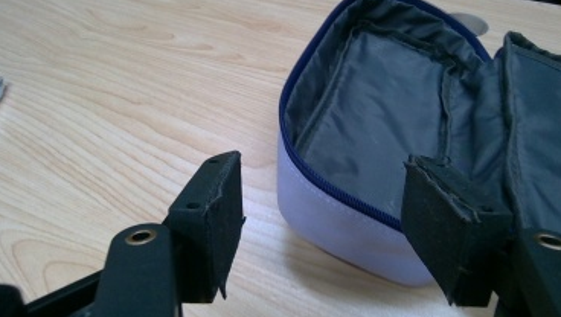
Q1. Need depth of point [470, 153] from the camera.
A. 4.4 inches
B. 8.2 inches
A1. B. 8.2 inches

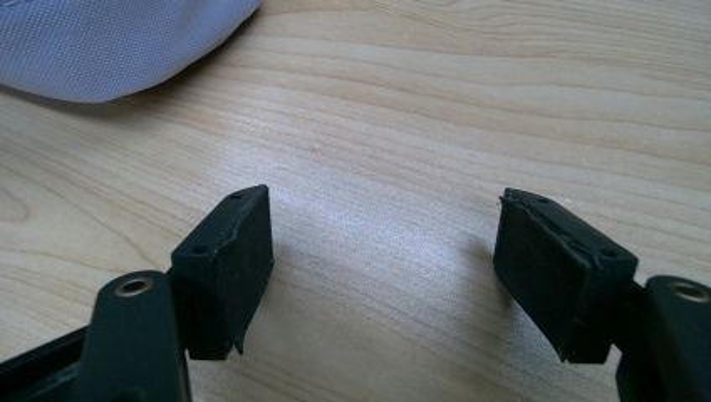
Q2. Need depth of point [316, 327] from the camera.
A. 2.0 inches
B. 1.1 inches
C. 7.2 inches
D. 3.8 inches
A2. D. 3.8 inches

